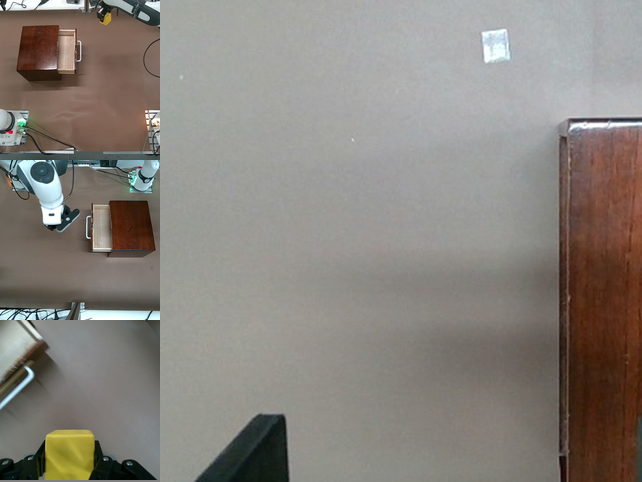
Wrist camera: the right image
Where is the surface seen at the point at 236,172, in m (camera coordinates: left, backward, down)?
(0.162, -0.627, -0.069)

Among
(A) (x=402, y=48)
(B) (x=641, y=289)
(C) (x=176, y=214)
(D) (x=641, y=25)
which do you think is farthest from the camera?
(C) (x=176, y=214)

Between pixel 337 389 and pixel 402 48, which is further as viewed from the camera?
pixel 337 389

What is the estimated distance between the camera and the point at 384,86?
580 millimetres

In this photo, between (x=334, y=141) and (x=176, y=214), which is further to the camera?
(x=176, y=214)

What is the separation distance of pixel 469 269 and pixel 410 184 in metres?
0.102

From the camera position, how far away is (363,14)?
57.2 centimetres

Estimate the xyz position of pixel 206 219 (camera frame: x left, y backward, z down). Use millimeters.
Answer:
(193, -642, -24)

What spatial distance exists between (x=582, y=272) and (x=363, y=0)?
1.171 feet

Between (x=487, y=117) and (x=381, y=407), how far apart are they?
1.039 feet

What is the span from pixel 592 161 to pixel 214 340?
0.463 metres

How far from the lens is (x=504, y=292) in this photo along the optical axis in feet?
1.931

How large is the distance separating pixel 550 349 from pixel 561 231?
0.398 feet

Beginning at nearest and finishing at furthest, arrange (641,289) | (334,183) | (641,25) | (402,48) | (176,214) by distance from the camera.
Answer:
1. (641,289)
2. (641,25)
3. (402,48)
4. (334,183)
5. (176,214)

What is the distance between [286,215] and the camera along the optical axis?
62.3cm

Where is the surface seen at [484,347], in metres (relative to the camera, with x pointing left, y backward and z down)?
(-0.086, -0.602, 0.108)

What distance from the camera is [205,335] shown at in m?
0.665

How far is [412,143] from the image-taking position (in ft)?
1.916

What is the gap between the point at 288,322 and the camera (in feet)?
2.109

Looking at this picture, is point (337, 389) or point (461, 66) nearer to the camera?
point (461, 66)

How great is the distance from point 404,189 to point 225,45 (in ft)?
0.737

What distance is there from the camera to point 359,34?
1.890 feet

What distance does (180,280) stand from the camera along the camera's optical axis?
0.660 m
